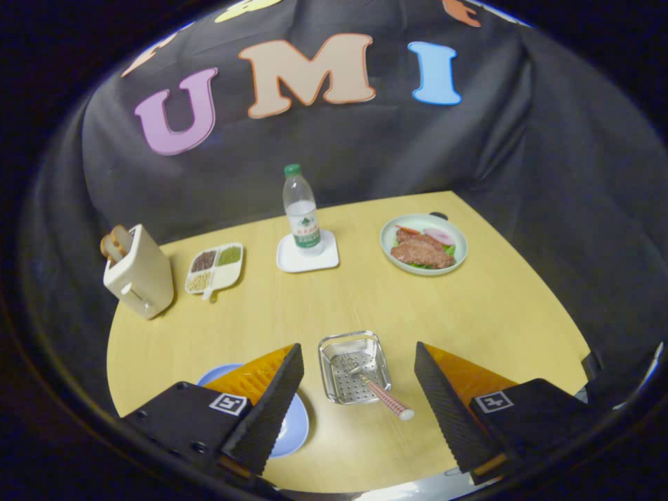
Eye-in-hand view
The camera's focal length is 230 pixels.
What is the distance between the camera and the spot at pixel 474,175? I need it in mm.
649
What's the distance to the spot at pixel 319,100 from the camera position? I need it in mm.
450
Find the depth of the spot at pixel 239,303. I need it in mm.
422
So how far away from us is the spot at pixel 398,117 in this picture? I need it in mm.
500
